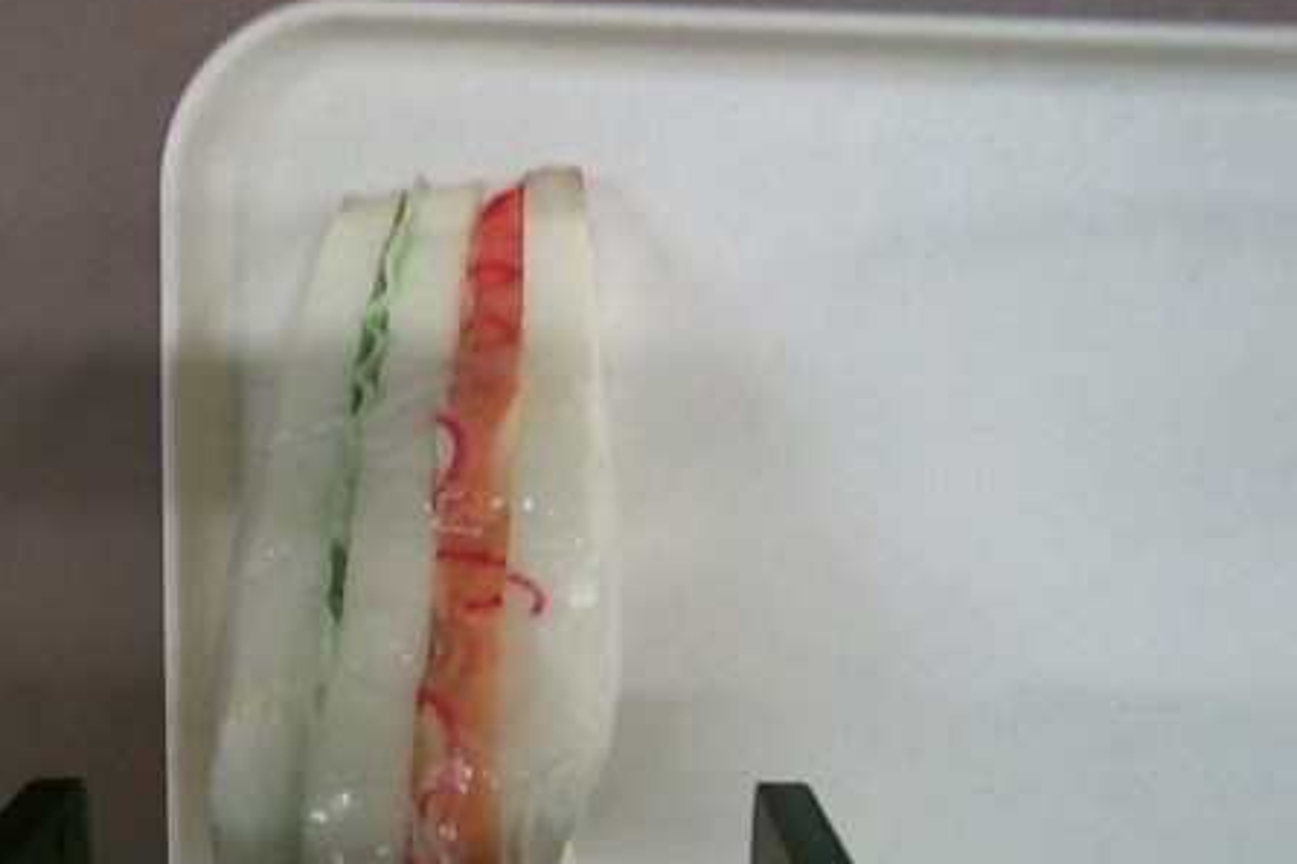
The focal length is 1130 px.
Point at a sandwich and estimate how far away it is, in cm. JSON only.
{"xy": [417, 658], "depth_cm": 16.1}
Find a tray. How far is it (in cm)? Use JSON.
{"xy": [1028, 452], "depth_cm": 21.2}
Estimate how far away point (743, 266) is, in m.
0.210
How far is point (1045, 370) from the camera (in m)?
0.209
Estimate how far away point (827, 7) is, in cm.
20.2
